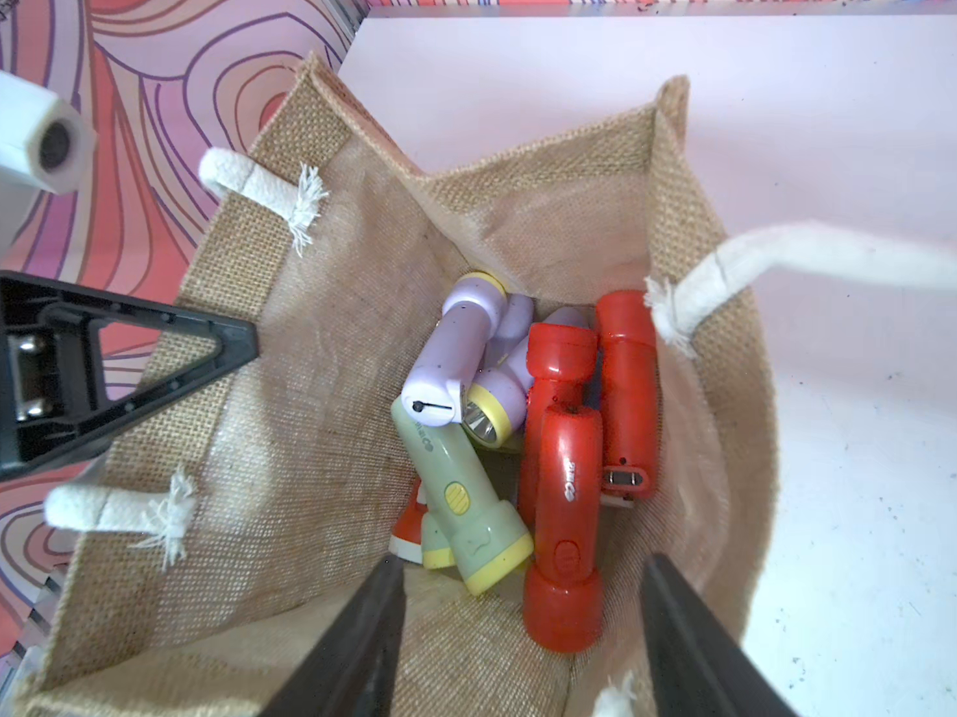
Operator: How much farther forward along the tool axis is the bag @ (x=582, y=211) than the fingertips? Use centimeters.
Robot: 13.9 centimeters
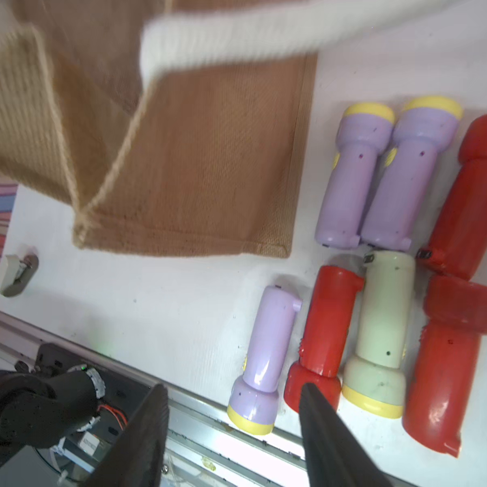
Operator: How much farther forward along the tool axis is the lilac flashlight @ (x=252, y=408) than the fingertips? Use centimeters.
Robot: 9.5 centimeters
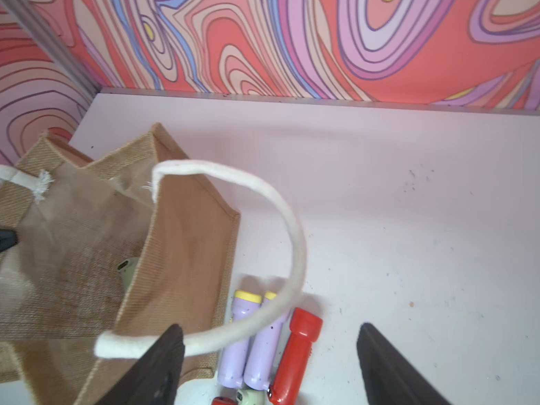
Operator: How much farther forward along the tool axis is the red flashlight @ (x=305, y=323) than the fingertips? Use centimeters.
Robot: 16.9 centimeters
